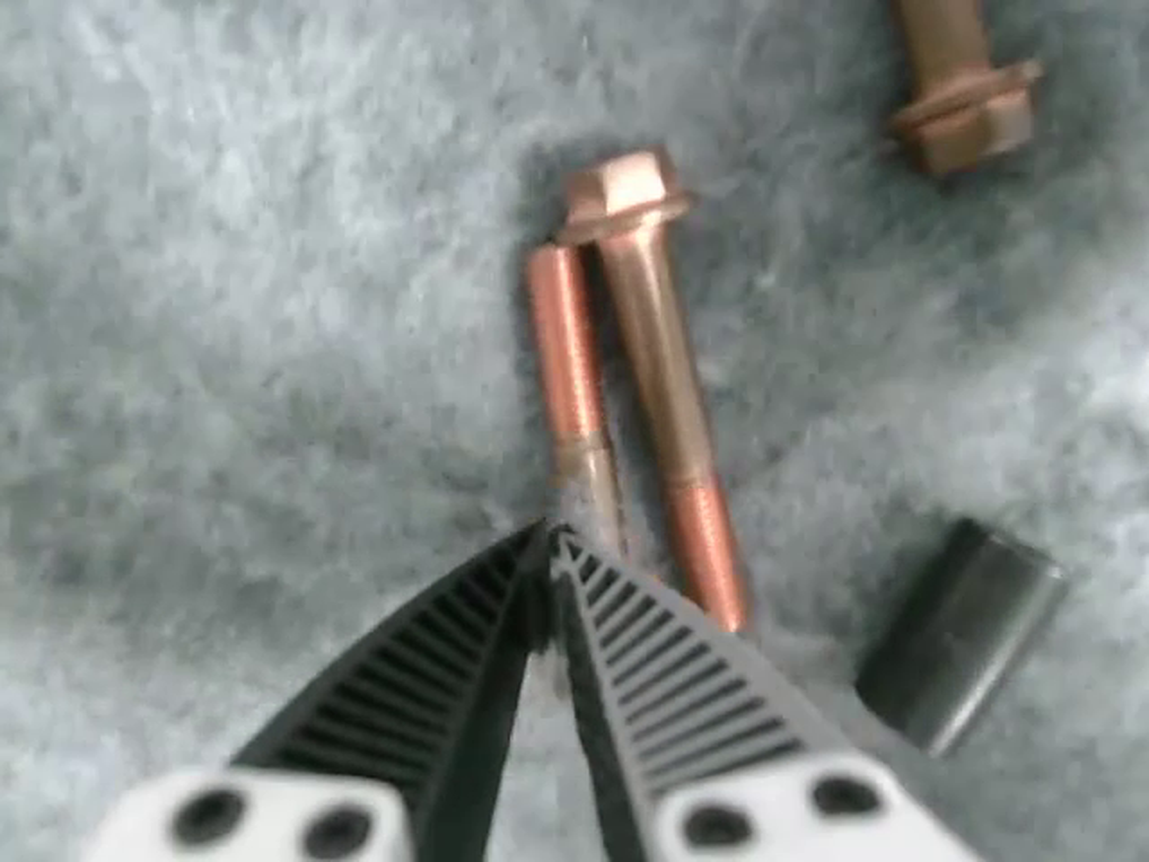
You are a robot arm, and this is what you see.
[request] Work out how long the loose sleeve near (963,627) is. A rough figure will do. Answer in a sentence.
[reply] I'd say 34 mm.
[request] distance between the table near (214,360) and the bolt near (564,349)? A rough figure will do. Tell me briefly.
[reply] roughly 53 mm
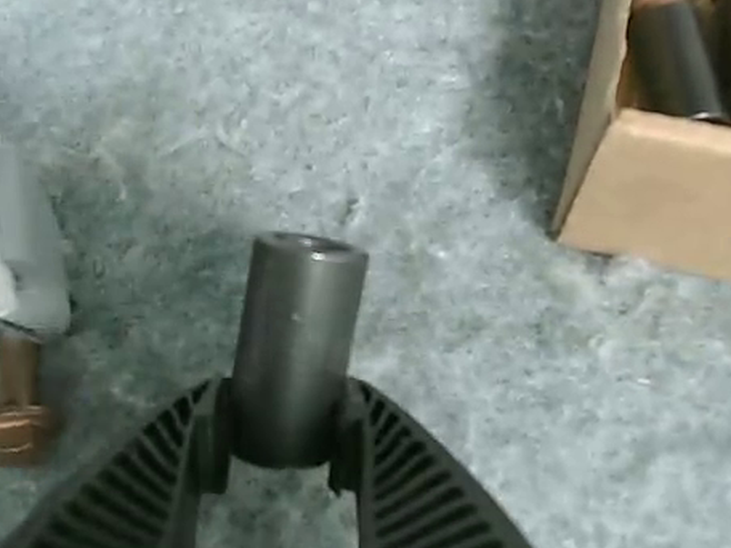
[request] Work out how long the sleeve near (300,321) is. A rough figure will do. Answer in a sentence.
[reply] I'd say 41 mm.
